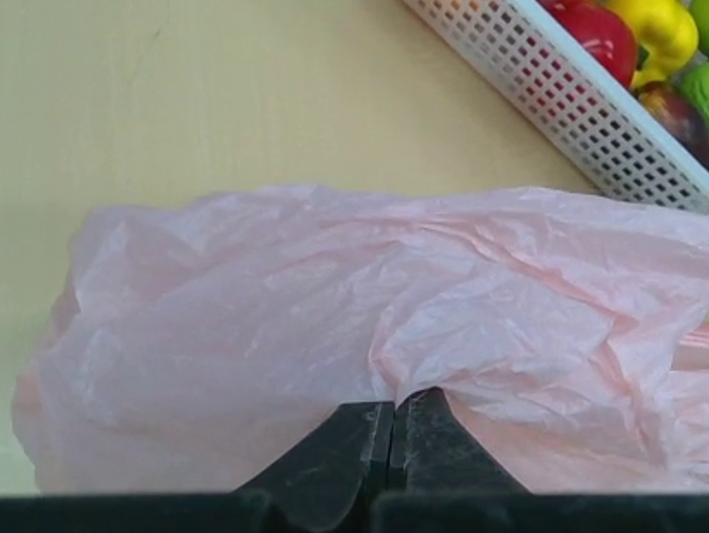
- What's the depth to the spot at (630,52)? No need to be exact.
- Roughly 43 cm
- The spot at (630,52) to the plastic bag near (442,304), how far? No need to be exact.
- Roughly 36 cm
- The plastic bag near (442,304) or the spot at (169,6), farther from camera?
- The spot at (169,6)
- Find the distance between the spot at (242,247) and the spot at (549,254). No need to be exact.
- Roughly 8 cm
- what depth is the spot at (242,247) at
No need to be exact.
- Roughly 17 cm
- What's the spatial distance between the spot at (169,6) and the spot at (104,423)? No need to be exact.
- Roughly 33 cm
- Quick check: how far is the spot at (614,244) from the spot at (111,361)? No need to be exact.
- Roughly 12 cm
